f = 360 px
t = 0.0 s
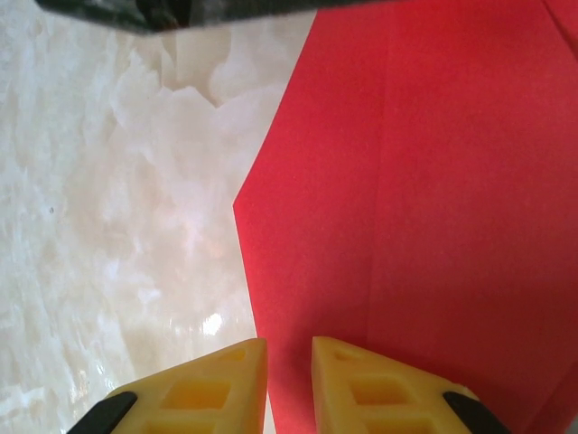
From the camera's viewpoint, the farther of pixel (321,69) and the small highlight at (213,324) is the small highlight at (213,324).
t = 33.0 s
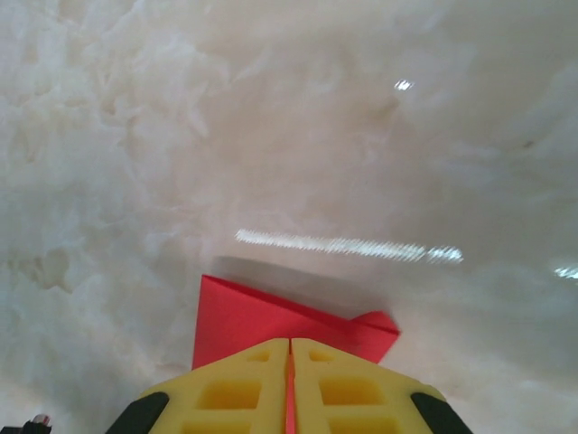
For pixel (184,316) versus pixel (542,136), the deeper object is pixel (184,316).
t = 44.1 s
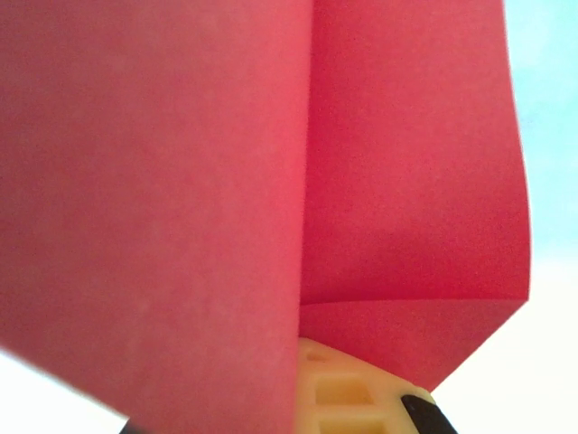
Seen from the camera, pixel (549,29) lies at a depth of 7 centimetres.
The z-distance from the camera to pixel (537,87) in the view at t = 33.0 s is 11 centimetres.
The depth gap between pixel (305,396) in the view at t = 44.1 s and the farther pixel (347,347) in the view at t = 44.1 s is 3 centimetres.
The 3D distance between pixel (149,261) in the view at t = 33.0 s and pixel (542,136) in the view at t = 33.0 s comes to 17 centimetres.
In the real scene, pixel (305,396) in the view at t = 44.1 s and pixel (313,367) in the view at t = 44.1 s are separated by 1 centimetre, point to point.
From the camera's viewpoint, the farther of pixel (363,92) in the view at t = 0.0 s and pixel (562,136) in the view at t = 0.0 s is pixel (363,92) in the view at t = 0.0 s.
